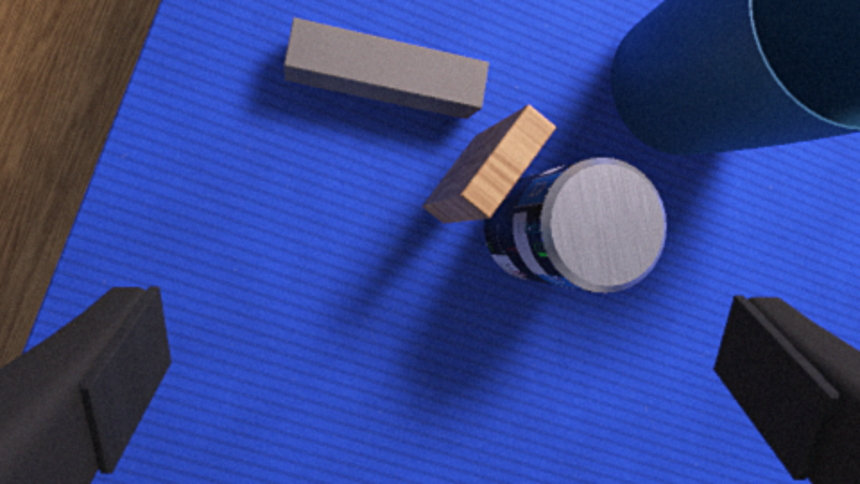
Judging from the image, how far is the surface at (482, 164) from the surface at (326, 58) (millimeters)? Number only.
127
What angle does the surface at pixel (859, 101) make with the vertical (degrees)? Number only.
2
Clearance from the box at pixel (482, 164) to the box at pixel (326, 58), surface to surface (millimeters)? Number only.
13
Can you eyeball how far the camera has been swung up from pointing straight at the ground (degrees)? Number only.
12
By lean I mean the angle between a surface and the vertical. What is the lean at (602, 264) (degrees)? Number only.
90
